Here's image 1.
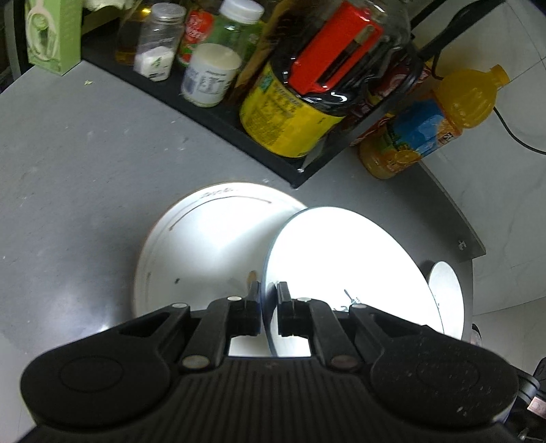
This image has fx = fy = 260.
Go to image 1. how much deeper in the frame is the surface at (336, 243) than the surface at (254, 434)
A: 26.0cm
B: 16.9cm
B: 16.9cm
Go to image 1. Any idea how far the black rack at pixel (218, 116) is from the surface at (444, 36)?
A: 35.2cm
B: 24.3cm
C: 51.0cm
B: 24.3cm
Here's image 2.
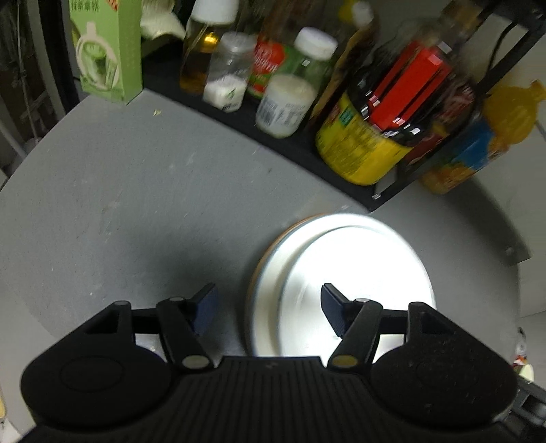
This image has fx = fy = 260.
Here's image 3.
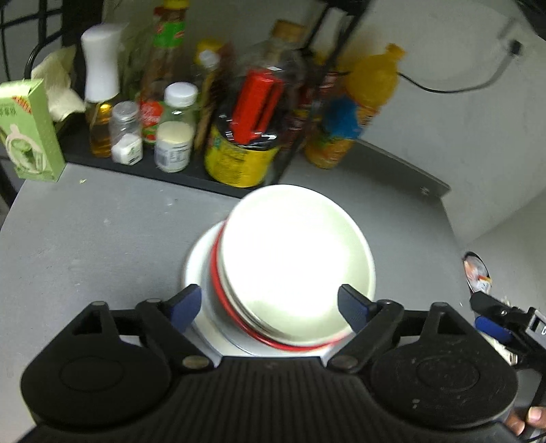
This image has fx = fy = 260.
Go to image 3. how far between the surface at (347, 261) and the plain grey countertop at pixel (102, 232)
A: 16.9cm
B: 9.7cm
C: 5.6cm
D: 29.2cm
D: 29.2cm
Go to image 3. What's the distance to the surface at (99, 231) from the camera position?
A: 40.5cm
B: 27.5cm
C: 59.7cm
B: 27.5cm
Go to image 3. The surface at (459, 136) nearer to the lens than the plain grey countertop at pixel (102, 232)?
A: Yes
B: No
B: No
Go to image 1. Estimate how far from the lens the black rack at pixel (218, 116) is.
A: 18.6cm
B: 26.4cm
B: 26.4cm
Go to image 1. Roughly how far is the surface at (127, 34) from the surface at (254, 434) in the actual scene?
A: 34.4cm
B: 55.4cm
A: 34.4cm
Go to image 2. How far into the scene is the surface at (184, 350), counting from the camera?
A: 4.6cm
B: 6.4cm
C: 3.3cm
B: 6.4cm
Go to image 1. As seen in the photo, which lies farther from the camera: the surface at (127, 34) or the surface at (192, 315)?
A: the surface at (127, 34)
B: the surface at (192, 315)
A: the surface at (127, 34)
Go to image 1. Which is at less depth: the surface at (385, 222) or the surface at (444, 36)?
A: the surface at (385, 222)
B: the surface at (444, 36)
B: the surface at (444, 36)
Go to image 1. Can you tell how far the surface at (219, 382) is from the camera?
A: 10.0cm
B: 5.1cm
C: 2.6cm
B: 5.1cm
